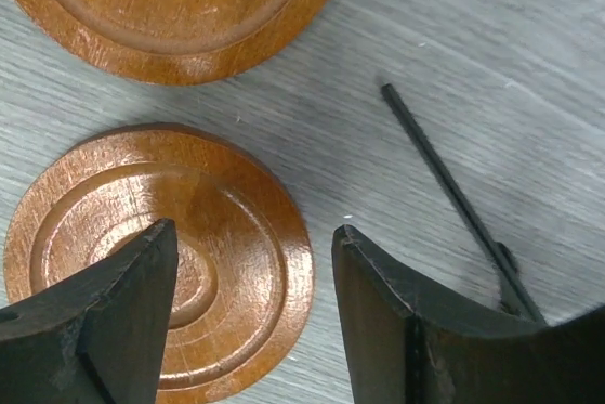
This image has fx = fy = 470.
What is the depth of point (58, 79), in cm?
15.4
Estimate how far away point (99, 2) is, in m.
0.140
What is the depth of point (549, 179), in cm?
17.1
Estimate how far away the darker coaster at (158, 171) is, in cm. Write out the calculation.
Actual span ≈ 10.9 cm
Opposite edges: (47, 169), (292, 343)
Apparent span = sqrt((292 - 47)^2 + (343 - 169)^2) = 301 px
Distance from the camera = focal length * actual span / apparent span = 470 * 10.9 / 301 = 17.0 cm
